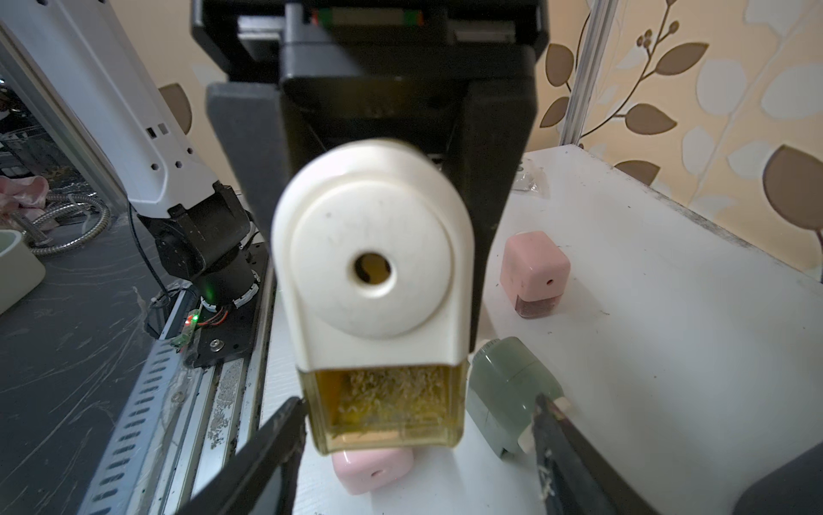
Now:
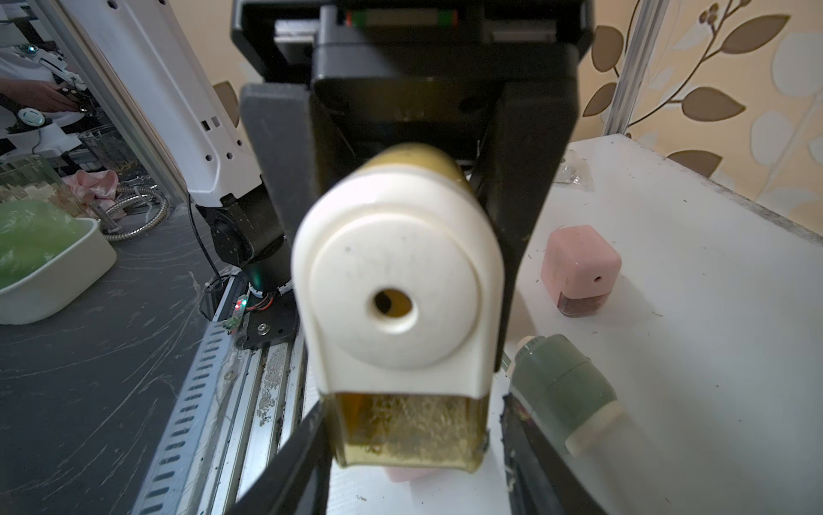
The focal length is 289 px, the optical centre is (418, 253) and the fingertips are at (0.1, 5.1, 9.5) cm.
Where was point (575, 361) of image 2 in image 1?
[526, 361]
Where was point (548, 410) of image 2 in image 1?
[501, 410]
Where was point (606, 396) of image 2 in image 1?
[554, 393]
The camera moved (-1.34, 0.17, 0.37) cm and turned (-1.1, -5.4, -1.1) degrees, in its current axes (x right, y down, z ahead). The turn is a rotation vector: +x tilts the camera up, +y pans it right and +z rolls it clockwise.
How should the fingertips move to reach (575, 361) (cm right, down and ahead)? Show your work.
Same point in image 1: (526, 361)
Lens distortion: small
With the camera's turn undone = (526, 361) rotated by (1.1, 5.4, 1.1) degrees = (555, 361)
Parallax in x = 555 - 575 = -20 px
Pixels from centre = 555 - 418 = 137 px
Depth = (focal length · move right - pixels from centre · move ahead) / parallax = (289 · (-1.34) - 137 · 0.37) / (-20) = (-387.26 - 50.69) / (-20) = -437.95 / (-20) = 21.9 cm
Right of the camera ≈ 11.9 cm
Down from the camera ≈ 7.7 cm
Offset = (right, down, depth) - fingertips = (11.9, 7.7, 21.9) - (0.1, 5.1, 9.5) = (11.8, 2.6, 12.4) cm
Is that point where the fingertips would close? no
